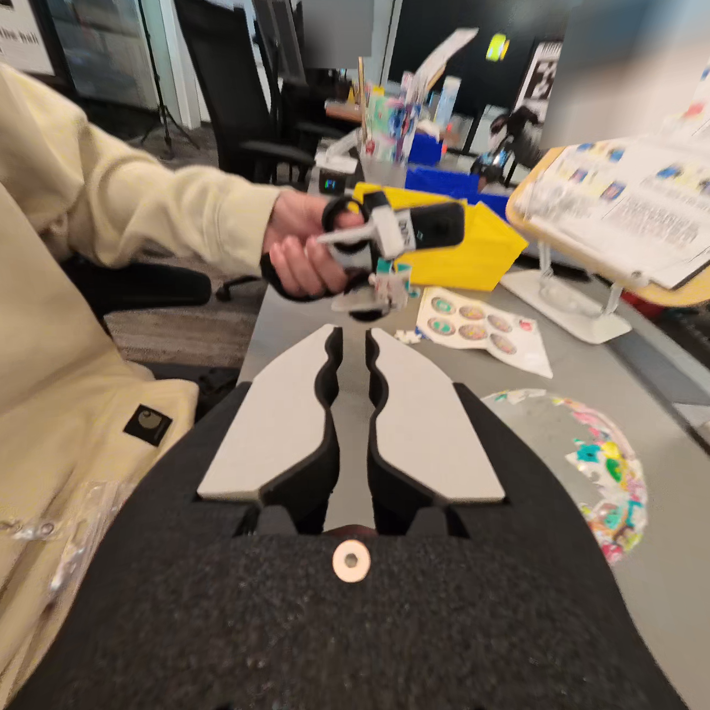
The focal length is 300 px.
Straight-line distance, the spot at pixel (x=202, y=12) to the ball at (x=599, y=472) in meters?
1.455 metres
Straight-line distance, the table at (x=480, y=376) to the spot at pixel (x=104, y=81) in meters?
4.857 metres
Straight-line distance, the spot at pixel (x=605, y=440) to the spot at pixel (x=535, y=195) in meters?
0.497 metres
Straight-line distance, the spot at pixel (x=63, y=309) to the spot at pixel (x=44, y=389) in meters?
0.071 metres
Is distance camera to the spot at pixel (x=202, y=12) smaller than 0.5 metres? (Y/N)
N
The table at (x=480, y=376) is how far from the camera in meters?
0.404 metres
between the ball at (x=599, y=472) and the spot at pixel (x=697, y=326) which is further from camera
the spot at pixel (x=697, y=326)
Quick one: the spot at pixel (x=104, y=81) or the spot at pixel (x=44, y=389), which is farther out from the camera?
the spot at pixel (x=104, y=81)
